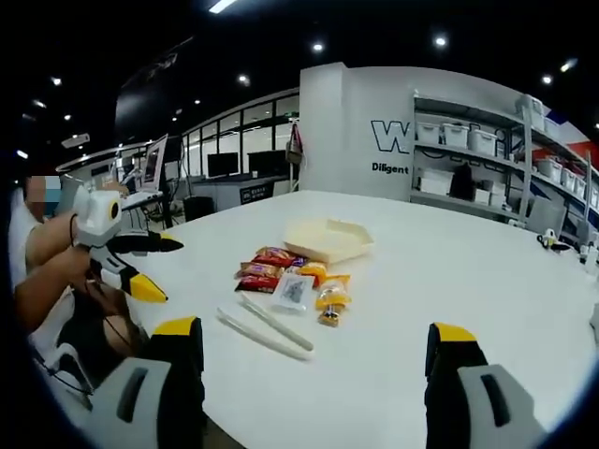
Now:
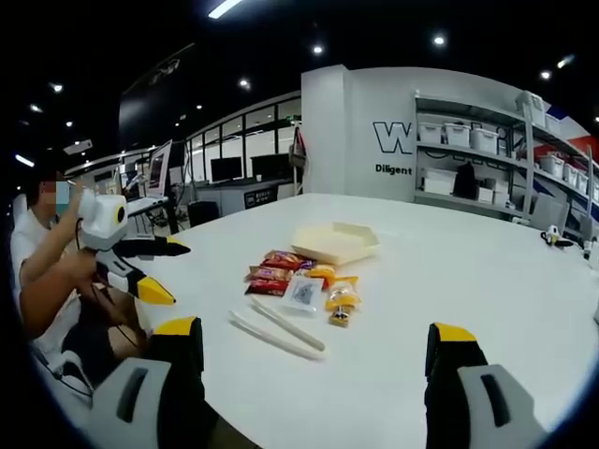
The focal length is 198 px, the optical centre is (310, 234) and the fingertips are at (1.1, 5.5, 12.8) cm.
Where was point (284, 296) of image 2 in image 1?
[274, 293]
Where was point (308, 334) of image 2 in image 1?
[296, 333]
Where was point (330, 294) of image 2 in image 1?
[321, 292]
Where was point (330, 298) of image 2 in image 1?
[321, 297]
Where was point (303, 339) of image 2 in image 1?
[291, 338]
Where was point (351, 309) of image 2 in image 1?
[341, 308]
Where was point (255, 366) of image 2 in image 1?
[242, 365]
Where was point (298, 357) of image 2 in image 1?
[286, 357]
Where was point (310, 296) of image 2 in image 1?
[300, 294]
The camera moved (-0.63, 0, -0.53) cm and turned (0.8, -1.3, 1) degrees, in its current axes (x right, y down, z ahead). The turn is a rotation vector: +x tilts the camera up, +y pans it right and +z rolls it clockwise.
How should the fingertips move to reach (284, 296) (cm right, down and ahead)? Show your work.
Match in image 1: (274, 293)
Lens distortion: small
With the camera's turn undone = (274, 293) rotated by (-0.8, 1.3, -1) degrees = (280, 296)
Shift in x = 280 − 284 = -4 px, too small to triangulate
Depth ≈ 28.7 cm
Right of the camera ≈ -3.9 cm
Down from the camera ≈ 9.2 cm
From the fingertips = (right, down, depth) − fingertips = (-3.9, 9.2, 28.7) − (1.1, 5.5, 12.8) = (-5.0, 3.7, 15.9) cm
Between the fingers? no
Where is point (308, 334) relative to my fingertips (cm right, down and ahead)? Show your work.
Match in image 1: (296, 333)
Lens distortion: small
With the camera's turn undone = (296, 333) rotated by (-0.8, 1.3, -1) degrees = (302, 337)
Shift in x = 302 − 308 = -6 px, too small to triangulate
Depth ≈ 22.2 cm
Right of the camera ≈ -0.3 cm
Down from the camera ≈ 12.3 cm
From the fingertips = (right, down, depth) − fingertips = (-0.3, 12.3, 22.2) − (1.1, 5.5, 12.8) = (-1.4, 6.8, 9.4) cm
Between the fingers? no
